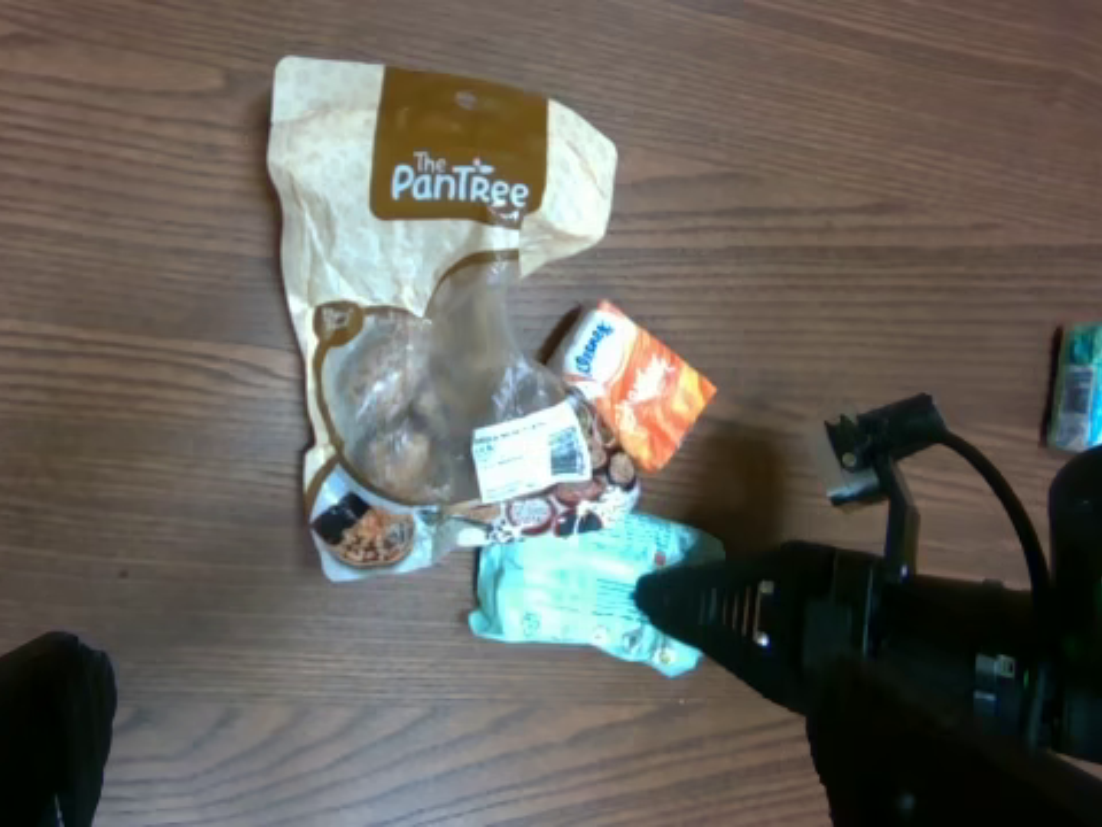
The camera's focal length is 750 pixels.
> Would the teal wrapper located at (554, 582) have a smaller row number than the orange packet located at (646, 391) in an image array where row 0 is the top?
No
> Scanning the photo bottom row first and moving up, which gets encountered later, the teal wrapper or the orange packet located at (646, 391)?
The orange packet
